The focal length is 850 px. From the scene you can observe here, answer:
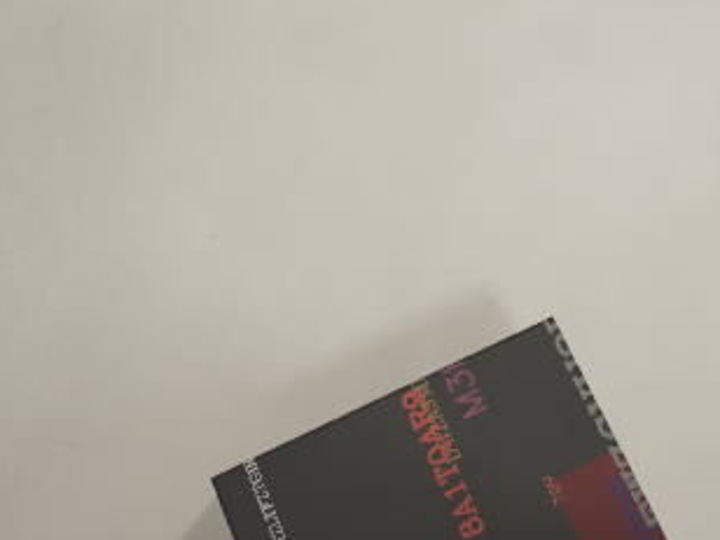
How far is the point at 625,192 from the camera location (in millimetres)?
203

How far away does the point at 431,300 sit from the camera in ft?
0.635

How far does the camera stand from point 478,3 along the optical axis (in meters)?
0.215

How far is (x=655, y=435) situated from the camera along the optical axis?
188mm

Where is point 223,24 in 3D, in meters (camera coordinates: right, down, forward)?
(-0.033, -0.061, 0.209)

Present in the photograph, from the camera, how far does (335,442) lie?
0.156 m

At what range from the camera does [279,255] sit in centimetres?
19.5

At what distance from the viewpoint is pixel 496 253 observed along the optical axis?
197 millimetres

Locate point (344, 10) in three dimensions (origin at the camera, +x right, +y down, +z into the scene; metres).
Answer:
(-0.004, -0.066, 0.212)

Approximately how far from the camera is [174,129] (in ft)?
0.662

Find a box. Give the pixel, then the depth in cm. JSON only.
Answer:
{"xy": [464, 531], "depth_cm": 15.3}
